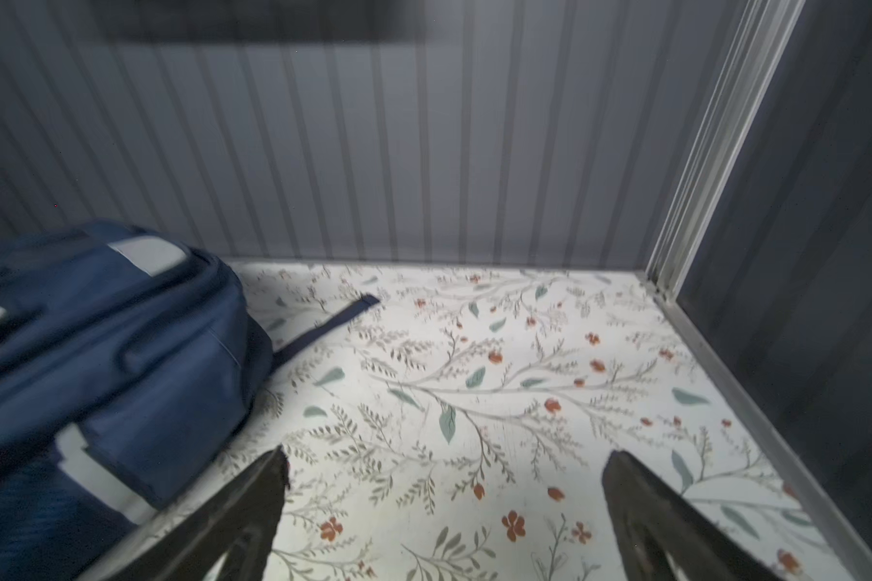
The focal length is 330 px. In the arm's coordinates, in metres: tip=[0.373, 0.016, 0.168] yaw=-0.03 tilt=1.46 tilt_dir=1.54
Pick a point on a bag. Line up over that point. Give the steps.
Bag: pixel (137, 364)
Where the gripper would land: below the picture
Gap right in the picture ≈ -0.199 m
Gap up in the picture ≈ 0.101 m
Picture right, in the arm's axes = (cos(yaw), sin(yaw)) = (cos(-0.03), sin(-0.03)) = (1.000, -0.030)
Picture up, in the arm's axes = (-sin(yaw), cos(yaw)) = (0.030, 1.000)
Move = gap right × picture right + gap up × picture up = -0.199 × (1.000, -0.030) + 0.101 × (0.030, 1.000) = (-0.196, 0.107) m
New position = tip + move = (0.373, 0.016) + (-0.196, 0.107) = (0.177, 0.123) m
Distance to move = √((-0.196)² + 0.107²) = 0.223 m
Lined up to begin with (within 0.02 m)? 0.223 ≥ 0.02, so no
